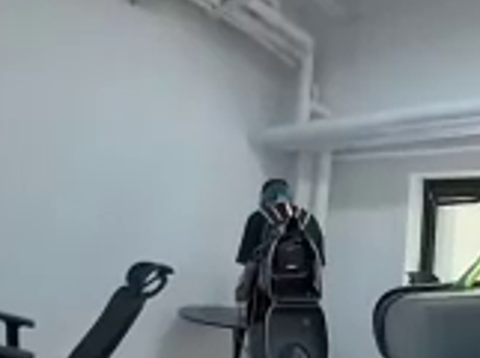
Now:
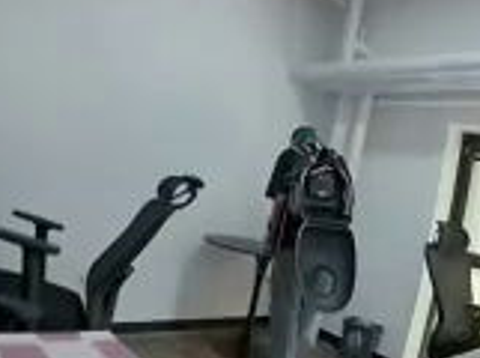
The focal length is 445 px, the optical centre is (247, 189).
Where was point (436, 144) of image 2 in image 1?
[399, 194]
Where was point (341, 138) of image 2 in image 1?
[306, 196]
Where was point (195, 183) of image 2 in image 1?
[164, 270]
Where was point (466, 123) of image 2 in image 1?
[426, 171]
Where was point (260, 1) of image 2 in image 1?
[213, 70]
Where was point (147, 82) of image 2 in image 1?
[107, 163]
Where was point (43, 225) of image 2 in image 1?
[13, 323]
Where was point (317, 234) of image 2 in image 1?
[286, 314]
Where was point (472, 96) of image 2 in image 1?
[429, 145]
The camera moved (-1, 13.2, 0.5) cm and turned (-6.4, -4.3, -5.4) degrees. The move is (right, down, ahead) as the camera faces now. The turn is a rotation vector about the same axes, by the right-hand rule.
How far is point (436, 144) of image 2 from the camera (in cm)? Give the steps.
Same point in image 1: (399, 194)
Lens distortion: too large to triangulate
Depth ≈ 306.0 cm
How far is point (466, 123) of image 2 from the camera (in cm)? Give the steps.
Same point in image 1: (426, 171)
Lens distortion: too large to triangulate
Depth ≈ 291.7 cm
